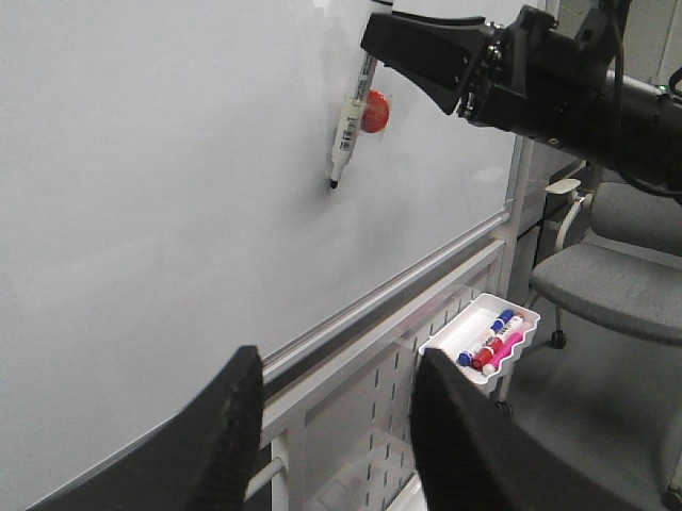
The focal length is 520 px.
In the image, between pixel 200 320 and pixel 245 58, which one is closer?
pixel 245 58

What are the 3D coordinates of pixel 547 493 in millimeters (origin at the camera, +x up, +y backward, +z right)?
(-32, -65, 25)

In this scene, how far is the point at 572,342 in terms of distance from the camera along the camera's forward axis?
1929 millimetres

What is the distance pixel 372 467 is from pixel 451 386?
55.8cm

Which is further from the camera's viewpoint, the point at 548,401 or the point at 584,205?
the point at 584,205

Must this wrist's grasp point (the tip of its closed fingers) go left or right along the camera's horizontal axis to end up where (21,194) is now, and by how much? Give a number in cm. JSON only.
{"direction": "left", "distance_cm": 12.9}

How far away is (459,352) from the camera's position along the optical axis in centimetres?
64.1

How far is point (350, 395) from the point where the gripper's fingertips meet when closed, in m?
0.408

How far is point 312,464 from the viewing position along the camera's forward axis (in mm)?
480

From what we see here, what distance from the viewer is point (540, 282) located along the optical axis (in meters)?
1.431

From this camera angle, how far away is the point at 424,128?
0.485 m

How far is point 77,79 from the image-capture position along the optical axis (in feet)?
0.721

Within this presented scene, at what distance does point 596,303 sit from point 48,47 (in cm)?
135.8

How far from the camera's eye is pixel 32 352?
9.26 inches

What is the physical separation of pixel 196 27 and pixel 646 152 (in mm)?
267

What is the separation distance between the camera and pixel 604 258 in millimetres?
1587

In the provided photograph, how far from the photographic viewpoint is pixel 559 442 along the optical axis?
1462 millimetres

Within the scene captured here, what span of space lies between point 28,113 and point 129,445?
186 millimetres

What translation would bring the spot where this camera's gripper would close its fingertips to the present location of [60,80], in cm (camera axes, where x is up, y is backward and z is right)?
(9.5, -9.8, -11.3)

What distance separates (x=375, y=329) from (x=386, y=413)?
133 millimetres

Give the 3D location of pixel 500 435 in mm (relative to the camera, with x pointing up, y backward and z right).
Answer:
(-30, -79, 24)

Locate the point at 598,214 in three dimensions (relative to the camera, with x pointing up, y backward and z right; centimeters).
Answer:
(6.3, -169.3, 82.0)

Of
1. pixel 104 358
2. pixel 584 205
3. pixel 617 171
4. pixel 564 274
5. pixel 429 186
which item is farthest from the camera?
pixel 584 205

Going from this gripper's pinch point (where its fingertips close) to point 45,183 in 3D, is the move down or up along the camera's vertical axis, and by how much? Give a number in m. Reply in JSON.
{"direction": "up", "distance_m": 0.054}

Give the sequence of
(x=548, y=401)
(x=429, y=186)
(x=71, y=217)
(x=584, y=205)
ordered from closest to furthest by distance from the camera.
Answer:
(x=71, y=217)
(x=429, y=186)
(x=548, y=401)
(x=584, y=205)

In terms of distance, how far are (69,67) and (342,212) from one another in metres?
0.229

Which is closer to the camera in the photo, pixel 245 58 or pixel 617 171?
pixel 245 58
